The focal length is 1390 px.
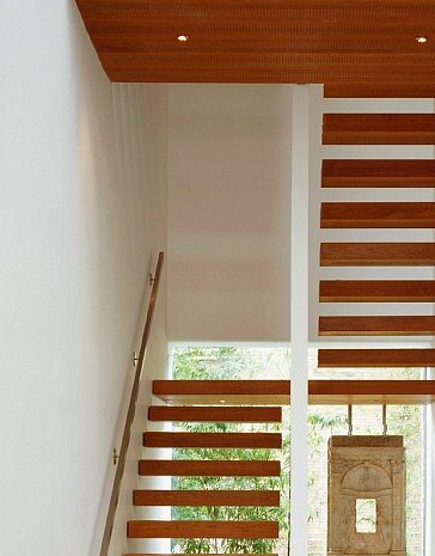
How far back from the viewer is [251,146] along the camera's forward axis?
35.5ft

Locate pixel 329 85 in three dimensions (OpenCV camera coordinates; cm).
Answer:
(64, -109, 784)

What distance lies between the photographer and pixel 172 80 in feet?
24.7

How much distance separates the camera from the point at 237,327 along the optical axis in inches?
433

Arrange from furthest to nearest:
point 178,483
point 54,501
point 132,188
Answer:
1. point 178,483
2. point 132,188
3. point 54,501

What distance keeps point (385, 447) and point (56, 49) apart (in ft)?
21.8

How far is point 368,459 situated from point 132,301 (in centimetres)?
349

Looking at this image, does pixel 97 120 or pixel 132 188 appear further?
pixel 132 188

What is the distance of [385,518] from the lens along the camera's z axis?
11.2 meters

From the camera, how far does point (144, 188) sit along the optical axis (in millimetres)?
9159

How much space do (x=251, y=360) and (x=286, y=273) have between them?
3.57 feet

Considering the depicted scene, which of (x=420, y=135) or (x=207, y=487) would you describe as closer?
(x=420, y=135)

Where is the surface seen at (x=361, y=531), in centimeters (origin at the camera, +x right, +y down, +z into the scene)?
(117, 204, 1143)

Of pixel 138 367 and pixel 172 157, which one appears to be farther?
pixel 172 157

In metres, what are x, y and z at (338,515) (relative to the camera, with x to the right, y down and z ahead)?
(0.97, 1.89, 11.27)

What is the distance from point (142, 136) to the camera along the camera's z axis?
29.6ft

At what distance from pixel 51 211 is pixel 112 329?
2401 mm

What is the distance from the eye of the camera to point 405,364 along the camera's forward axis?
387 inches

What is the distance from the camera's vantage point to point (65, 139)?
5.68 metres

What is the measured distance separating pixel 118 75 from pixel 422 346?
5201mm

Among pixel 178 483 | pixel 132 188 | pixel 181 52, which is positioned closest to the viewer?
pixel 181 52

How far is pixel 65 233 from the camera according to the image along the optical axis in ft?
18.6

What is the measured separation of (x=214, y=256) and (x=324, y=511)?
254 cm
